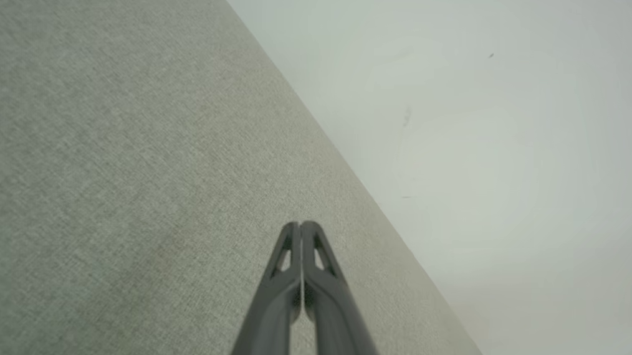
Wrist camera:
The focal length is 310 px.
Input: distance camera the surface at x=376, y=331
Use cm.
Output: About 24.3 cm.
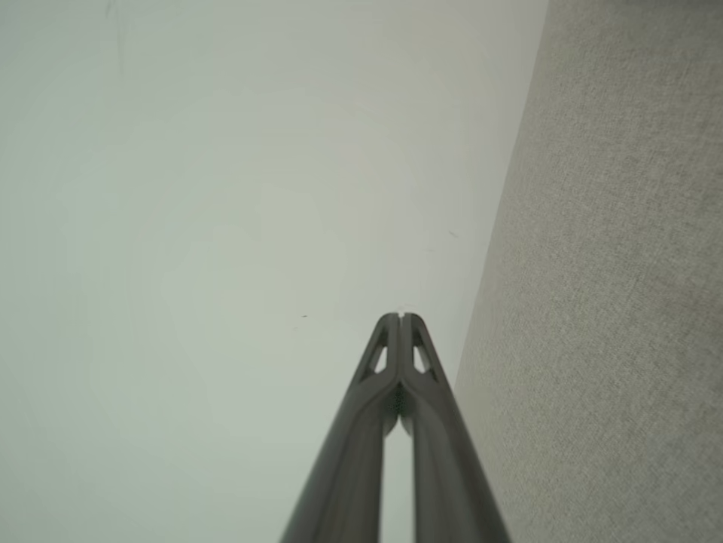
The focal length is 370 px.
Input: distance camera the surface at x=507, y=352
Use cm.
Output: About 28.3 cm.
